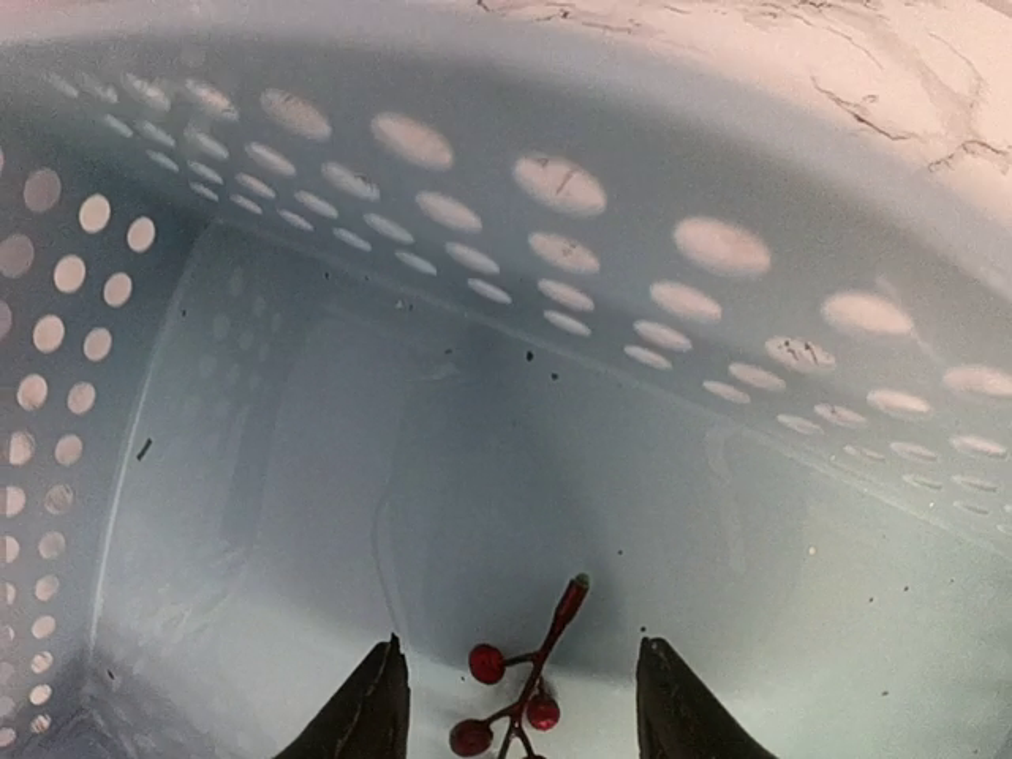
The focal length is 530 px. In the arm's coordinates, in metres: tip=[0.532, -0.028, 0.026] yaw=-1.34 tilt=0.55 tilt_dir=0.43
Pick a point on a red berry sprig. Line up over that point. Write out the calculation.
Red berry sprig: pixel (535, 704)
Where the gripper would land: (529, 640)
Error right in the picture ≈ 0.001 m
Error up in the picture ≈ -0.017 m
Picture right, in the arm's axes = (cos(yaw), sin(yaw)) = (cos(-1.34), sin(-1.34)) = (0.229, -0.973)
Picture up, in the arm's axes = (-sin(yaw), cos(yaw)) = (0.973, 0.229)
Move = error right × picture right + error up × picture up = 0.001 × (0.229, -0.973) + (-0.017) × (0.973, 0.229) = (-0.016, -0.005) m
Target = tip + move = (0.532, -0.028) + (-0.016, -0.005) = (0.516, -0.033) m
Distance to move = √((-0.016)² + (-0.005)²) = 0.017 m
Already lined up (within 0.02 m)? 0.017 < 0.02, so yes
